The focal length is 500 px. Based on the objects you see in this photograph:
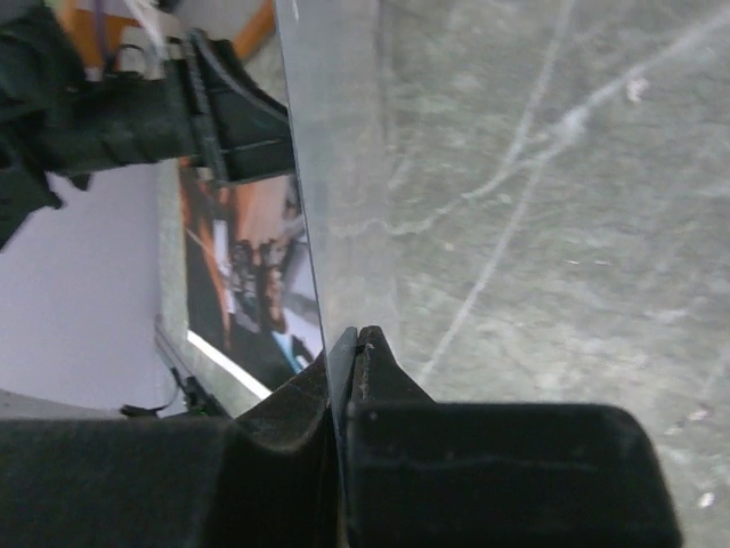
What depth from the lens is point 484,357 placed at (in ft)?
1.021

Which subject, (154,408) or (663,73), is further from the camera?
(154,408)

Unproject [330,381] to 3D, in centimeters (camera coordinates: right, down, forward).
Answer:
(-0.7, 2.1, 9.5)

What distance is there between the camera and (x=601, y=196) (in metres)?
0.239

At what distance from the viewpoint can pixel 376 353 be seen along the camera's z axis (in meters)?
0.114

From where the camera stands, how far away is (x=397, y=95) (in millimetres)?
346

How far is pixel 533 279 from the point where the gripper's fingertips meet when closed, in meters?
0.160

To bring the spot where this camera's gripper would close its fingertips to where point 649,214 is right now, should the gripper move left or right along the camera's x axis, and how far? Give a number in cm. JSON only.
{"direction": "right", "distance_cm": 13.2}

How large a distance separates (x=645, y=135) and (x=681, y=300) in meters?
0.077

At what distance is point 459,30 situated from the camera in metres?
0.296

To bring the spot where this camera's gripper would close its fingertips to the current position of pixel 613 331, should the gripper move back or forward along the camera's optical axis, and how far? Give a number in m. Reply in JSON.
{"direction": "forward", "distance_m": 0.093}

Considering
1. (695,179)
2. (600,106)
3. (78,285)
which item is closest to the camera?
(695,179)

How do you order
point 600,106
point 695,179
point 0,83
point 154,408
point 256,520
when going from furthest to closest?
point 154,408 > point 0,83 > point 600,106 > point 695,179 > point 256,520

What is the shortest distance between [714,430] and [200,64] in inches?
13.73

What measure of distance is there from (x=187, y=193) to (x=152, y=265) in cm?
23.8

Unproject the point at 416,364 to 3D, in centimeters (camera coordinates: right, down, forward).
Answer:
(3.8, 6.7, 36.3)

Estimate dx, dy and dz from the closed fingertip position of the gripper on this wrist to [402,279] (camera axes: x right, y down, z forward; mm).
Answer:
(28, -14, 217)

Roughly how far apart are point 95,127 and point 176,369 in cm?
55.3

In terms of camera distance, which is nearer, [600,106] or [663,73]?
[663,73]

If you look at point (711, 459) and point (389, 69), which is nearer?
point (711, 459)

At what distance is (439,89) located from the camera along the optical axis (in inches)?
12.38

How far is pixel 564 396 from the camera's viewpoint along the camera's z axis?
26.9cm

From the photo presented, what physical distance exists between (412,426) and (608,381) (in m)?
0.250

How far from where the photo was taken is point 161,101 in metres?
0.336

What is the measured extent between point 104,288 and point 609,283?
2.761 ft

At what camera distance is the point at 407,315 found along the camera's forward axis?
0.364 metres

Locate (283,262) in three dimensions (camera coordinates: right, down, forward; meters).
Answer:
(-0.082, -0.012, 0.504)
